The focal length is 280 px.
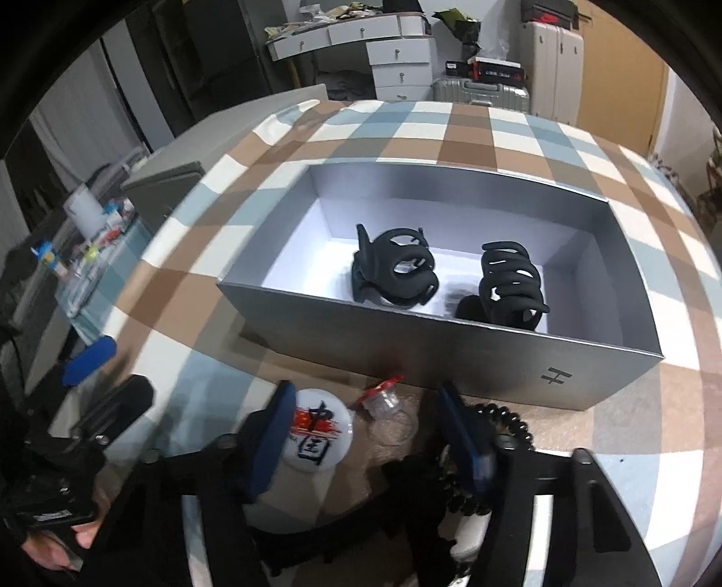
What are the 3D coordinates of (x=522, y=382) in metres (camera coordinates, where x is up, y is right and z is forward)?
(-0.028, 0.063, 0.099)

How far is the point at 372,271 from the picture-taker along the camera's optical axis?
138 millimetres

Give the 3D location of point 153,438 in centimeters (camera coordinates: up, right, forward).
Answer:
(-8.5, -14.7, 13.4)

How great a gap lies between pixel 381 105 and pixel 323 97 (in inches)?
5.94

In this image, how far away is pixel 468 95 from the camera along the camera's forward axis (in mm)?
927

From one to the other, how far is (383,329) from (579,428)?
0.383 feet

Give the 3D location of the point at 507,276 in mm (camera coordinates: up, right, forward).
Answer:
(16, 61, 111)

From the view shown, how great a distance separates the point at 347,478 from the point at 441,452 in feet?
0.148

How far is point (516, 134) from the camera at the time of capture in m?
0.282

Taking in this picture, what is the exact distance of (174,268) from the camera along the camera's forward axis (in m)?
0.226

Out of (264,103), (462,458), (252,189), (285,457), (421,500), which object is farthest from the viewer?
(264,103)

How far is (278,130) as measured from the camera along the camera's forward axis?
36.3 centimetres

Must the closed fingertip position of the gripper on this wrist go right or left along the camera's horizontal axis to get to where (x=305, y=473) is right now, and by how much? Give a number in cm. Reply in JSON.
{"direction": "left", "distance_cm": 3.2}

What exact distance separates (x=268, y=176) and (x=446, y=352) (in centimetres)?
30.2

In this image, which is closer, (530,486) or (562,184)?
(530,486)

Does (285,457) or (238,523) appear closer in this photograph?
(238,523)

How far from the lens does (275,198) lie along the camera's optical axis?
25.5 centimetres

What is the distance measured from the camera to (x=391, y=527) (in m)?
0.094

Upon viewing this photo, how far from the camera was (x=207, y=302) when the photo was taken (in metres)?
0.190

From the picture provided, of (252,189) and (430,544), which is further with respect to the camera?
(252,189)

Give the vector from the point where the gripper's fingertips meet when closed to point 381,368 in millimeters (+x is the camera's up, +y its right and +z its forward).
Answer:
(11, 5, -2)

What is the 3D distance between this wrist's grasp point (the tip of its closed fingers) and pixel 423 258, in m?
0.072

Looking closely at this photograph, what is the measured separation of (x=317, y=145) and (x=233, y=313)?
26.6cm

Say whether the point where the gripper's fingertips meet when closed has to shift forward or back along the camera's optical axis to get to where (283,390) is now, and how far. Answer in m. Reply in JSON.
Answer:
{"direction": "back", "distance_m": 0.034}

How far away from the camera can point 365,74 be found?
1.301 meters

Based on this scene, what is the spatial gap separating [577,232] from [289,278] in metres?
0.174

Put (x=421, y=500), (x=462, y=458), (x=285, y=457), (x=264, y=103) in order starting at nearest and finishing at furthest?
(x=462, y=458)
(x=421, y=500)
(x=285, y=457)
(x=264, y=103)
